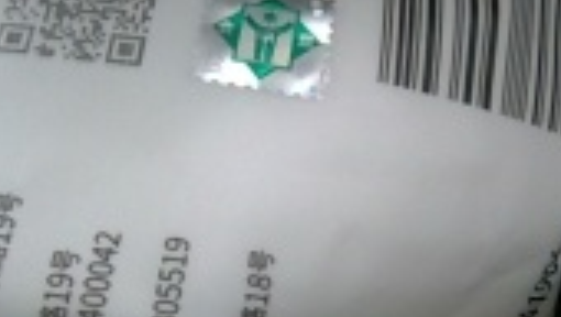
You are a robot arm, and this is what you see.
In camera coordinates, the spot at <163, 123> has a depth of 69mm.
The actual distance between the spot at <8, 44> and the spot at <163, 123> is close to 16mm.
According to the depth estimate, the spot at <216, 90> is 70mm from the camera.
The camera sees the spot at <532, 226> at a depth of 73mm.
